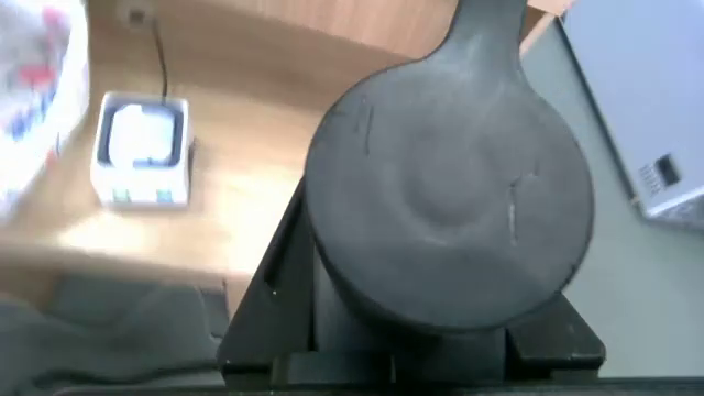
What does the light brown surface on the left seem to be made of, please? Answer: It seems to be made of wood.
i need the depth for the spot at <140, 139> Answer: The camera is 406 mm from the spot at <140, 139>.
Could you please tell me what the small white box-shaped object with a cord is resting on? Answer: A light wooden surface
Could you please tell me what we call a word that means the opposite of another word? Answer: An antonym
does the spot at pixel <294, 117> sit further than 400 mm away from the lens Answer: yes
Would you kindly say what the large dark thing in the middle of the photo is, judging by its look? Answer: It is a round, dark grey disc-like object with a narrower handle-like part at the top and a few scratches on its face.
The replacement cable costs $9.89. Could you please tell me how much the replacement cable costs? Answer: $9.89
